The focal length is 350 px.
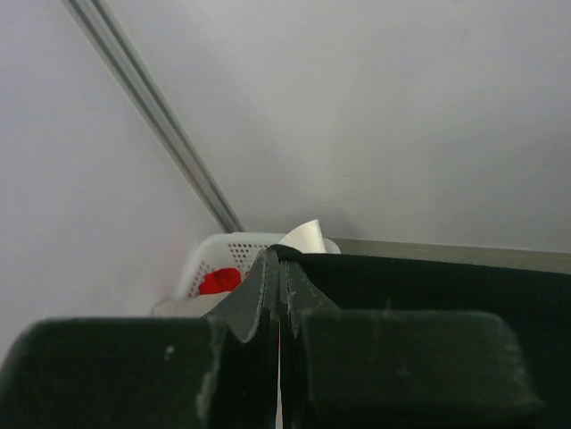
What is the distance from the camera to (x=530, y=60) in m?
0.339

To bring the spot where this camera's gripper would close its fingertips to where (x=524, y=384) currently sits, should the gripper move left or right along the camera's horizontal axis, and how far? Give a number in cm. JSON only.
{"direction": "right", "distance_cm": 2.4}

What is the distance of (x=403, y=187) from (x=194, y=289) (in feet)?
1.254

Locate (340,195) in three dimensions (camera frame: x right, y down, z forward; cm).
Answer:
(8.9, -3.5, 57.8)

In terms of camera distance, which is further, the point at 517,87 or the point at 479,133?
the point at 479,133

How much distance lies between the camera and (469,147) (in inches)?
17.31

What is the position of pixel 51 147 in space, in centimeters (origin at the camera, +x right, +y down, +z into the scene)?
(-25.1, -7.4, 37.0)

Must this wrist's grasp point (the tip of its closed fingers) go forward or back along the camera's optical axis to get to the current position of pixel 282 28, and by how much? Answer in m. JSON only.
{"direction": "forward", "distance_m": 0.222}

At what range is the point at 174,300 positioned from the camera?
533 mm

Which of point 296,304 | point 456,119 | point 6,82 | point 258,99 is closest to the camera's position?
point 296,304

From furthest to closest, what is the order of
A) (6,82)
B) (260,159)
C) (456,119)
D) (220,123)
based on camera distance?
(260,159) → (220,123) → (456,119) → (6,82)

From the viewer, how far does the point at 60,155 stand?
0.380m

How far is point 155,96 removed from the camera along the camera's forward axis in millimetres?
479

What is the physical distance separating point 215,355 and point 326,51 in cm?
40.2

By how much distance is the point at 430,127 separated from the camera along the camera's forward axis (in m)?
0.429

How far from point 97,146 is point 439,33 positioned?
0.400 m

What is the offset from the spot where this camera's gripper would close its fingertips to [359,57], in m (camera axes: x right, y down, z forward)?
(0.083, -0.190, 0.229)

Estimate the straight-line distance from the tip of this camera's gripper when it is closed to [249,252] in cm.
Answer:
49.2

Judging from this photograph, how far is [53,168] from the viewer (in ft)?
1.226

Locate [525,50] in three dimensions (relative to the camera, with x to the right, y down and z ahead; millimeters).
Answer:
(229, -159, 332)

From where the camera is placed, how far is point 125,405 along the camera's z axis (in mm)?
29

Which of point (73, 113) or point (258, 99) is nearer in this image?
point (73, 113)

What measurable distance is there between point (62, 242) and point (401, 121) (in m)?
0.423

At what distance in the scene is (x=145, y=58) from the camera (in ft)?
1.454

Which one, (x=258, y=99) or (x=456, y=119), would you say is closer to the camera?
(x=456, y=119)

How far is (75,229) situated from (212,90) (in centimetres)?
24.1

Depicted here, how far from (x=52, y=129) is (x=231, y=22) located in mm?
224
